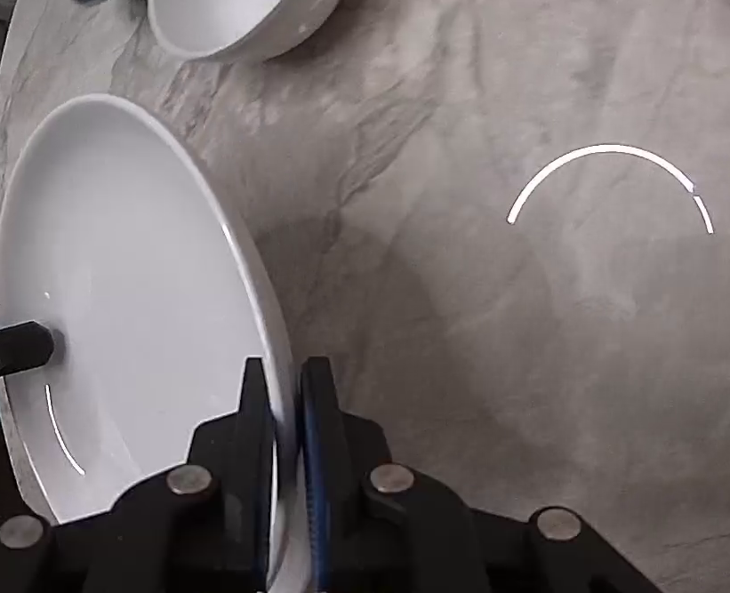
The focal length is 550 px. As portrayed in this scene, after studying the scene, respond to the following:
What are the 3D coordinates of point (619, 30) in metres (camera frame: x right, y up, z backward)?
(0.095, 0.090, -0.163)

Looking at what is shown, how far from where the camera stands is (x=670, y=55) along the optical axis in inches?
6.08

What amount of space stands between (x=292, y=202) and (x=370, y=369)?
85mm

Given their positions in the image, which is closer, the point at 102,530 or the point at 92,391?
the point at 102,530

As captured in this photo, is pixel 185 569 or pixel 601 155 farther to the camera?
pixel 601 155

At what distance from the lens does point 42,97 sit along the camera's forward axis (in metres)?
0.406

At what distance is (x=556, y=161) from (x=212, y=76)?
0.640 ft

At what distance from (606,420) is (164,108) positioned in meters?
0.288

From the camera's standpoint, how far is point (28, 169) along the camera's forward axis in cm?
16.5

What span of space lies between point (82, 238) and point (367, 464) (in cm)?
14.1

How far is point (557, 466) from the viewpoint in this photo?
0.605 feet

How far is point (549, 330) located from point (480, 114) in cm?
8.4

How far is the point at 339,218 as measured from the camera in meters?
0.234

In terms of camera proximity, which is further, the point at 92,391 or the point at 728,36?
the point at 92,391

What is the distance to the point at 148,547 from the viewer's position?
0.207 ft

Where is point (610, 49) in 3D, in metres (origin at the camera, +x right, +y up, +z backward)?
(0.091, 0.084, -0.167)

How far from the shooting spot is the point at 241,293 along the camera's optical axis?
137 millimetres

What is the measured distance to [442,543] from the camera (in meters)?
0.068

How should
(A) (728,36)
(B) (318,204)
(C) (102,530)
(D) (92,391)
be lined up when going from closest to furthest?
(C) (102,530), (A) (728,36), (D) (92,391), (B) (318,204)

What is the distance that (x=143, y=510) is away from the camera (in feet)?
0.230

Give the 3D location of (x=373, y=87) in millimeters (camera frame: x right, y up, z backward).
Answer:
(5, 89, -221)

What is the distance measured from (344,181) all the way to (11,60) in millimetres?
487

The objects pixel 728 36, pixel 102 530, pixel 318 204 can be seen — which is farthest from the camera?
pixel 318 204
